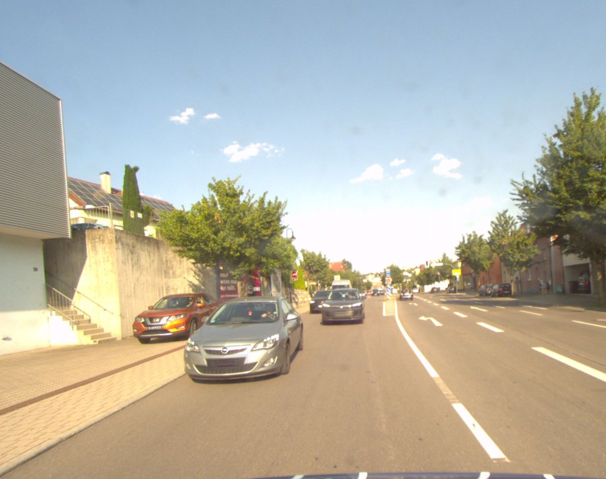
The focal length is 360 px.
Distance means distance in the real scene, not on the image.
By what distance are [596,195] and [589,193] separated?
33cm

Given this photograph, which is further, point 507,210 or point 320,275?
point 320,275

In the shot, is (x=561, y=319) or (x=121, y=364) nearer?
(x=121, y=364)

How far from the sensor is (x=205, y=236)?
50.1 feet

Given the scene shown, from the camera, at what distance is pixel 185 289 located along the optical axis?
19792 millimetres

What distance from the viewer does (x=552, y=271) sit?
30.4m

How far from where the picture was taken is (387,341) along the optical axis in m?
10.7

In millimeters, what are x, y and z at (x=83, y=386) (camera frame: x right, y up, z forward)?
(-4115, -2872, 7410)

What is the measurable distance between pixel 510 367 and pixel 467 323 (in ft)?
27.7

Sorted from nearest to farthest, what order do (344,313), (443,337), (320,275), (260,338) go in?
(260,338) → (443,337) → (344,313) → (320,275)

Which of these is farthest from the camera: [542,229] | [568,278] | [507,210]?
[507,210]

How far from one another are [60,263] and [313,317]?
12.4 metres

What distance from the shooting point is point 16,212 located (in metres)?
13.3

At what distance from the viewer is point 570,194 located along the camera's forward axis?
1663cm

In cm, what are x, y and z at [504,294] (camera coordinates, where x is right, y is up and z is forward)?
(2144, -565, 3468)

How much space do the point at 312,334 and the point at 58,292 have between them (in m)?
10.2

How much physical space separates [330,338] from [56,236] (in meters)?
10.3

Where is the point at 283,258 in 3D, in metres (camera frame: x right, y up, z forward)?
(-1.06, -1.37, 24.78)

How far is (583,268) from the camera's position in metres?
27.1

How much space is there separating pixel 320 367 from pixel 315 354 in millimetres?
1592

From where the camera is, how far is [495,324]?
12982 mm

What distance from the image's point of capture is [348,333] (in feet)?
43.2

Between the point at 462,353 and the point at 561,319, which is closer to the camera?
the point at 462,353
